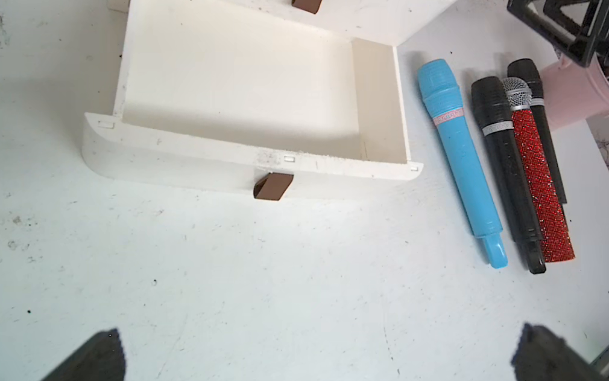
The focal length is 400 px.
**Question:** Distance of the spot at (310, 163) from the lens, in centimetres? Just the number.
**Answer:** 31.0

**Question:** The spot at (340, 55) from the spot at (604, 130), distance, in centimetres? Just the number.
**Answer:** 59.9

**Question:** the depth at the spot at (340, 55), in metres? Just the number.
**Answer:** 0.439

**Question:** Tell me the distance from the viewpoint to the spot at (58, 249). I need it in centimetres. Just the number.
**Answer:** 29.3

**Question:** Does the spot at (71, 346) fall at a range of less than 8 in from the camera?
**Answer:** No.

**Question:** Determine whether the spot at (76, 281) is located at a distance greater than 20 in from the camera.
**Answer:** No.

